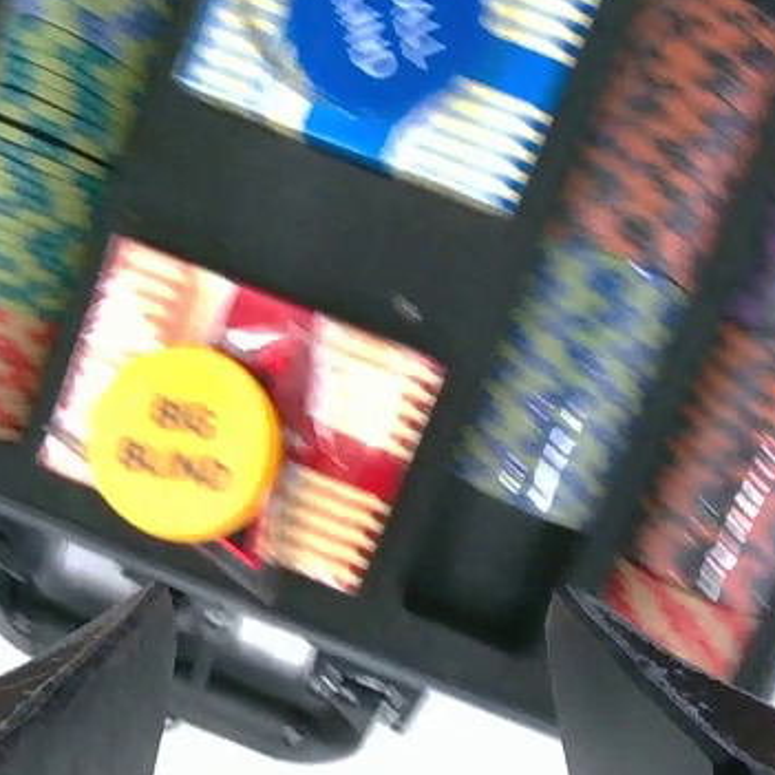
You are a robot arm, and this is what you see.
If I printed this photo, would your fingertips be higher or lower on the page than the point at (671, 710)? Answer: higher
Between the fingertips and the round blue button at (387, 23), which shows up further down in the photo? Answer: the fingertips
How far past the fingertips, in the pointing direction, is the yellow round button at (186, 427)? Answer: 7.0 centimeters
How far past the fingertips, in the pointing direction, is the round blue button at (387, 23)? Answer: 13.5 centimeters
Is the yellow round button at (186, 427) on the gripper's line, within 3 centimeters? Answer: no
